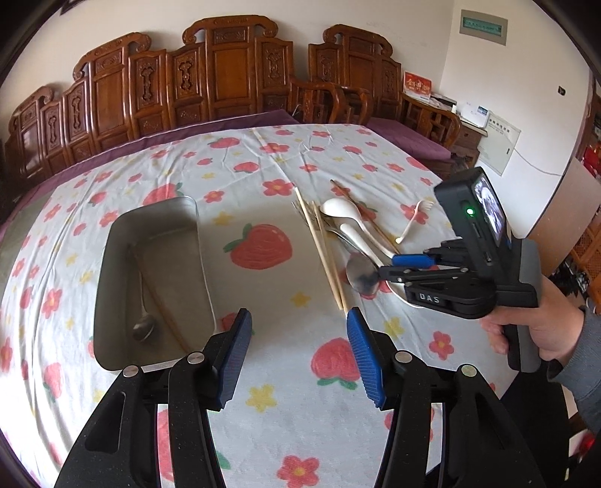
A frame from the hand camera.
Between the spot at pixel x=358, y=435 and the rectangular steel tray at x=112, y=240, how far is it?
0.330 metres
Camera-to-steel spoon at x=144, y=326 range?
0.187 metres
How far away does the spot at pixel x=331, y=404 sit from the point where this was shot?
0.169 metres
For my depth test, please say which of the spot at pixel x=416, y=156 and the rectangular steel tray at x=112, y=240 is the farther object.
the spot at pixel x=416, y=156
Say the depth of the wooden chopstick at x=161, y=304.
0.216 metres
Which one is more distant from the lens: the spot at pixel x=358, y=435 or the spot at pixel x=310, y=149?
the spot at pixel x=310, y=149
